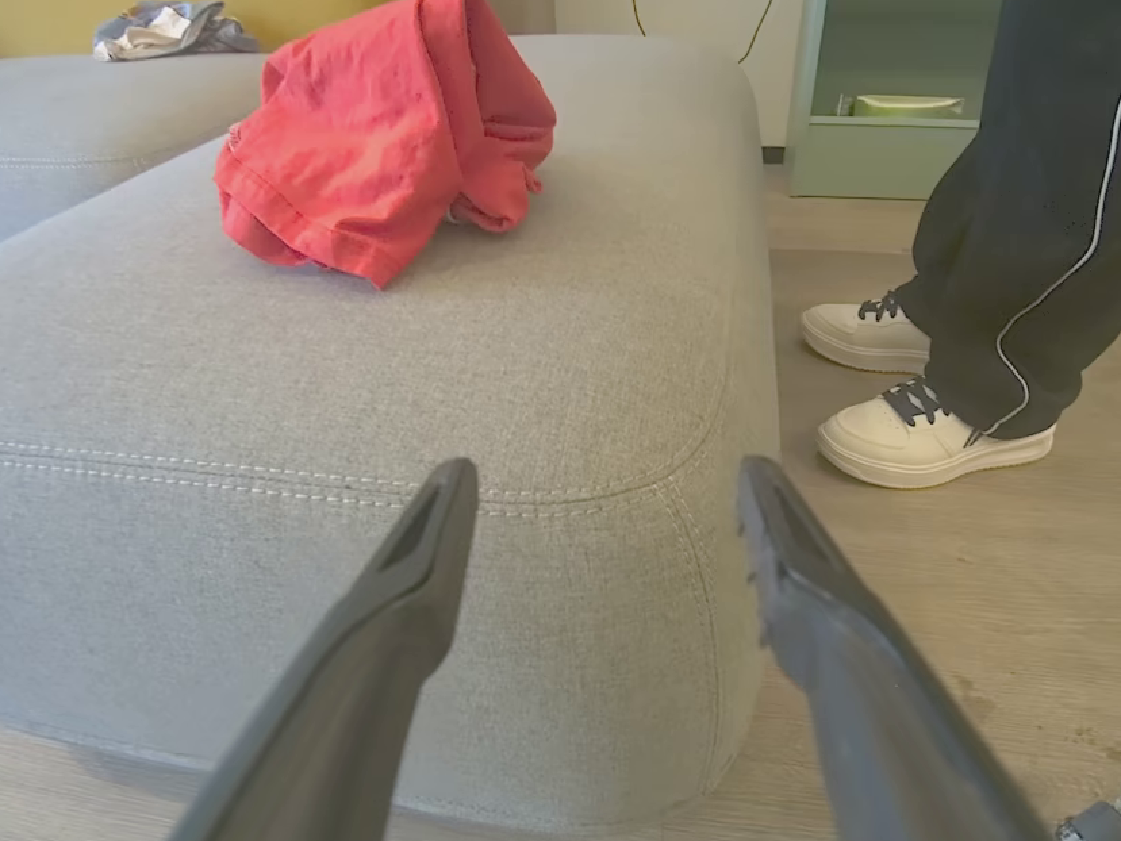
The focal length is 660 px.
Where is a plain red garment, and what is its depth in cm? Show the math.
Location: (398, 129)
Edges: (222, 216), (533, 75)
Apparent size = √((533 − 222)² + (216 − 75)²) = 341 px
Real size ≈ 17.8 cm
Depth = focal length × real size / apparent size = 660 × 17.8 / 341 = 34.5 cm
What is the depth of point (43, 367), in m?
0.303
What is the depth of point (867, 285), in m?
1.171
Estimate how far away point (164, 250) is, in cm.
36.9
